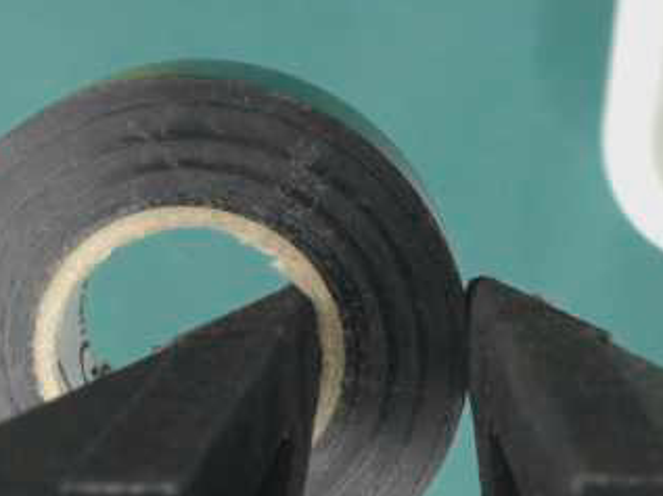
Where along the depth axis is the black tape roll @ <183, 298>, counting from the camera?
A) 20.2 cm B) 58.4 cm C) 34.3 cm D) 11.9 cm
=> C) 34.3 cm
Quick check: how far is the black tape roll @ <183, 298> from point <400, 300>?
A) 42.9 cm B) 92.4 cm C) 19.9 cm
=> C) 19.9 cm
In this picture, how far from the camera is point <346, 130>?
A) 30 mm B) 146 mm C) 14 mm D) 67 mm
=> B) 146 mm
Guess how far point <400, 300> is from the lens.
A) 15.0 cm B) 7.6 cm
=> A) 15.0 cm
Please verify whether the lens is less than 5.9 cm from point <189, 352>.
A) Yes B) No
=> B) No
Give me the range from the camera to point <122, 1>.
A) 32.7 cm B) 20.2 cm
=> A) 32.7 cm
